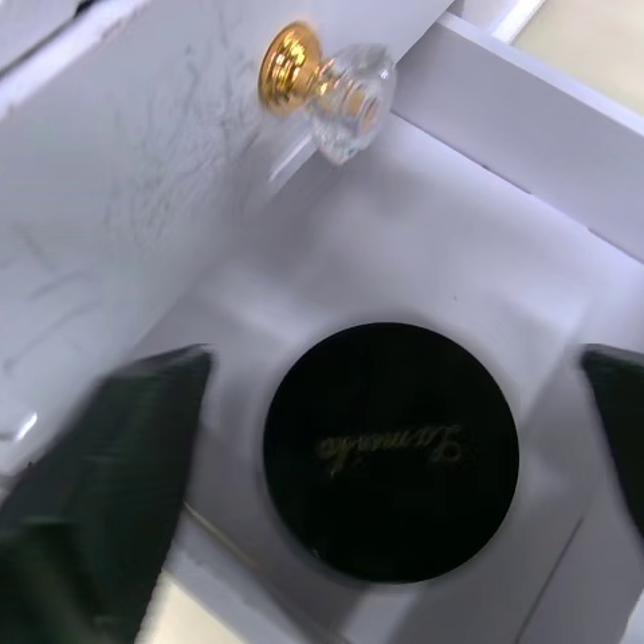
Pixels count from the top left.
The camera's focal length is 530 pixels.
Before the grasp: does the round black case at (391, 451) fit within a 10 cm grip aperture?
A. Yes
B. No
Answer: A. Yes
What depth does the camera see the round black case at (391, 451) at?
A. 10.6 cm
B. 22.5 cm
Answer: A. 10.6 cm
